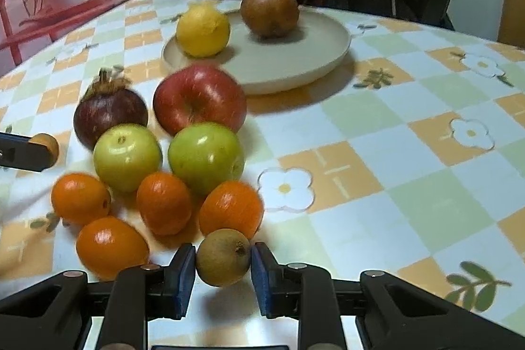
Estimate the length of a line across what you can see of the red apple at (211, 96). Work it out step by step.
True size ≈ 6.6 cm
Edge pixels: (152, 100), (245, 95)
Apparent size = √((245 − 152)² + (100 − 95)²) = 93 px
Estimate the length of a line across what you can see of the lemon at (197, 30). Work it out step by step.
True size ≈ 5.6 cm
Edge pixels: (175, 30), (230, 30)
Apparent size = 230 − 175 = 55 px
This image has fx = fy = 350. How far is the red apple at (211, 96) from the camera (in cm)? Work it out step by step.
Depth = focal length × true size / apparent size = 350 × 6.6 / 93 = 24.8 cm
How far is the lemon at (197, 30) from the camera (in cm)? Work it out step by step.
Depth = focal length × true size / apparent size = 350 × 5.6 / 55 = 35.6 cm
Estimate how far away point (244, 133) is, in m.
0.27
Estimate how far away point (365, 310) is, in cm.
7.9
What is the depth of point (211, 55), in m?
0.37
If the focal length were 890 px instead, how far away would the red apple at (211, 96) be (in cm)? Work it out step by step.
Depth = focal length × true size / apparent size = 890 × 6.6 / 93 = 63.2 cm
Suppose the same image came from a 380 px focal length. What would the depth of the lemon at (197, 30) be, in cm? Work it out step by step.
Depth = focal length × true size / apparent size = 380 × 5.6 / 55 = 38.7 cm
